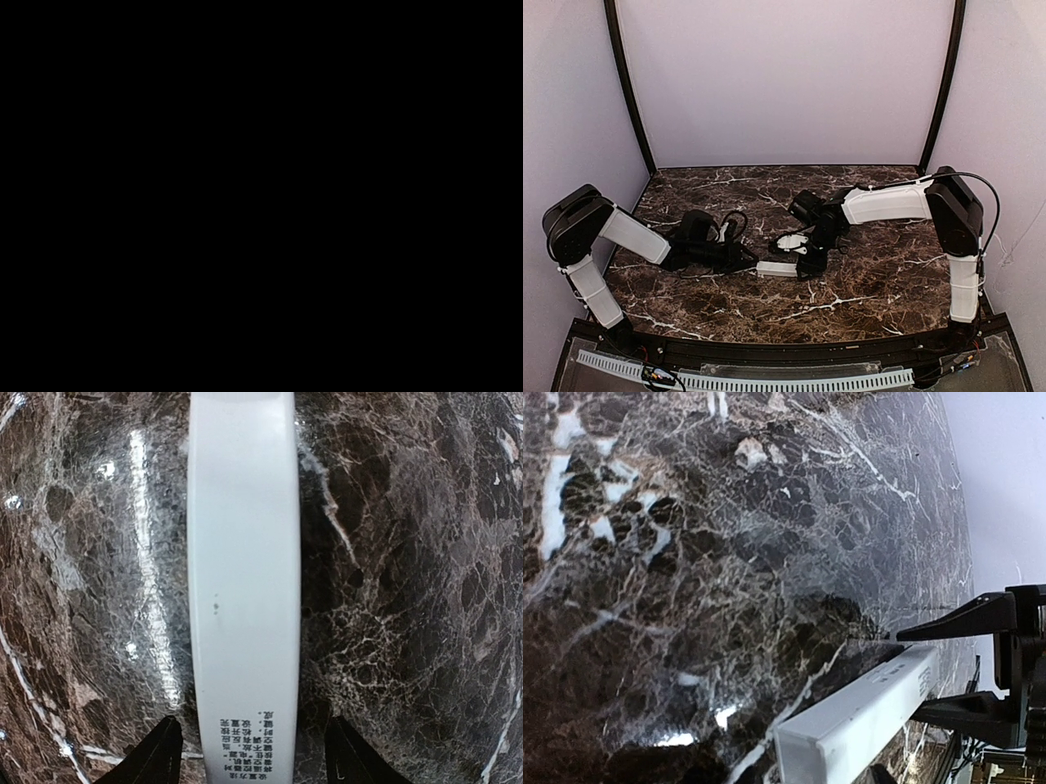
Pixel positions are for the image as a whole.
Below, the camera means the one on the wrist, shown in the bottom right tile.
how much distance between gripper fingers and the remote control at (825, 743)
13mm
